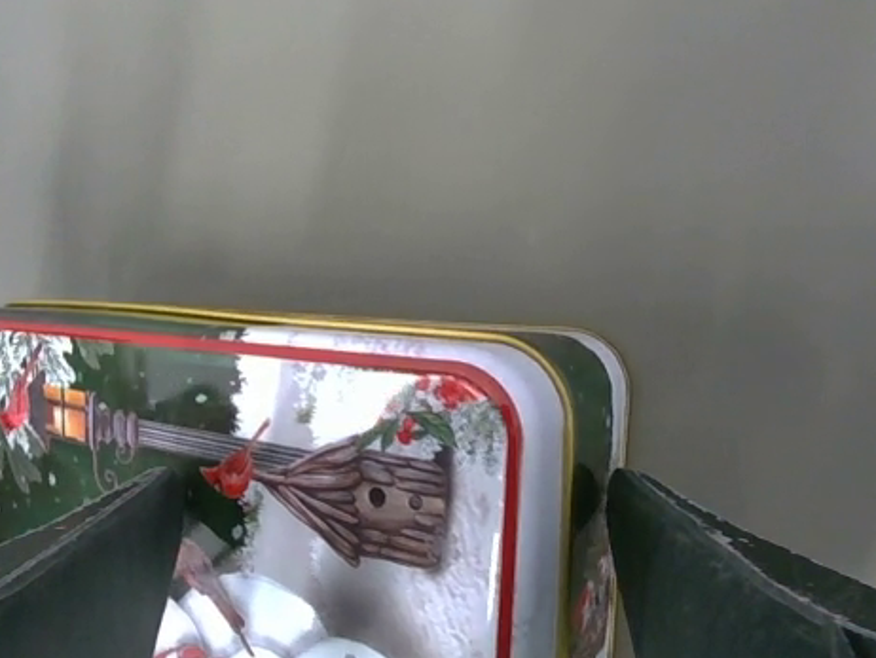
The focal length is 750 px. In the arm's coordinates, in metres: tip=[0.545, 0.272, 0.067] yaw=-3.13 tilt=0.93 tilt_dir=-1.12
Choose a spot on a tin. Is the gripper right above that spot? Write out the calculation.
Tin: at (383, 643)
Where the gripper would land: (392, 484)
Gap right in the image ≈ 0.012 m
Gap up in the image ≈ -0.022 m
Image right, in the arm's axes = (cos(yaw), sin(yaw)) = (cos(-3.13), sin(-3.13)) = (-1.000, -0.012)
Image up, in the arm's axes = (-sin(yaw), cos(yaw)) = (0.012, -1.000)
Move = gap right × image right + gap up × image up = 0.012 × (-1.000, -0.012) + (-0.022) × (0.012, -1.000) = (-0.012, 0.022) m
Goal = tip + move = (0.545, 0.272) + (-0.012, 0.022) = (0.533, 0.294) m
Distance to move = √((-0.012)² + 0.022²) = 0.025 m
Lined up (within 0.02 m)? 0.025 ≥ 0.02, so no
